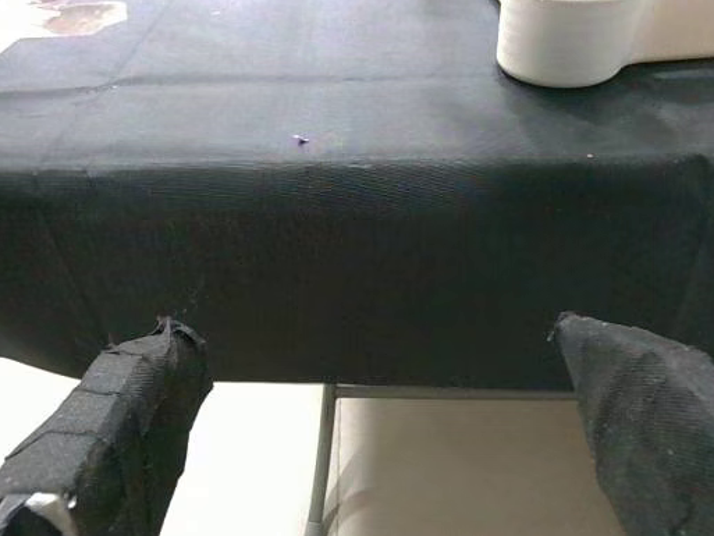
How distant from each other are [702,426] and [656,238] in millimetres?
160

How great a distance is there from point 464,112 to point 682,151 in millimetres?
82

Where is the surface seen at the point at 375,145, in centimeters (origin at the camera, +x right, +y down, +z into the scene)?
(0.7, -4.7, 22.2)

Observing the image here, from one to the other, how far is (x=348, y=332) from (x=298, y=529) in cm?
66.3

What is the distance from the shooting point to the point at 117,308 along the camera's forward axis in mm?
251

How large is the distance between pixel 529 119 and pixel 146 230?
160 millimetres

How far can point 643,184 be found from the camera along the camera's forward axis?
7.93 inches

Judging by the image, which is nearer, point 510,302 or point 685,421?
point 685,421

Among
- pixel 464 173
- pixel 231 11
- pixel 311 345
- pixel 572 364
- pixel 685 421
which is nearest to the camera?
pixel 685 421

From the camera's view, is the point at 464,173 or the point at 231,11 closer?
the point at 464,173

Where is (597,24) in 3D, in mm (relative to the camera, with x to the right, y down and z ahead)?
(94, -95, 226)

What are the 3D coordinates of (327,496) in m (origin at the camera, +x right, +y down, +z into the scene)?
(-0.044, 0.339, 0.823)

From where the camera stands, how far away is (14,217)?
0.763 ft

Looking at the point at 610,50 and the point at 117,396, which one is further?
the point at 610,50

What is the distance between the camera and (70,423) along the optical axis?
2.60 inches

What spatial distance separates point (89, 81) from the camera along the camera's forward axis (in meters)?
0.289

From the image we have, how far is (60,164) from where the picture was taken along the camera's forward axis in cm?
22.8

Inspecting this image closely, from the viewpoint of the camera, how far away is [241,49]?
307mm

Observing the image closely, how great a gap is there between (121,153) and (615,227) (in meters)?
0.195

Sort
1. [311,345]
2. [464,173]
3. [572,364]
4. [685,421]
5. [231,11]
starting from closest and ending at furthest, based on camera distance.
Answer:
[685,421] < [572,364] < [464,173] < [311,345] < [231,11]

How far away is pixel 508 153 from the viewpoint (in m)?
0.210

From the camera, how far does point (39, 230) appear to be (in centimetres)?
23.4

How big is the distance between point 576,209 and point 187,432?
165 mm
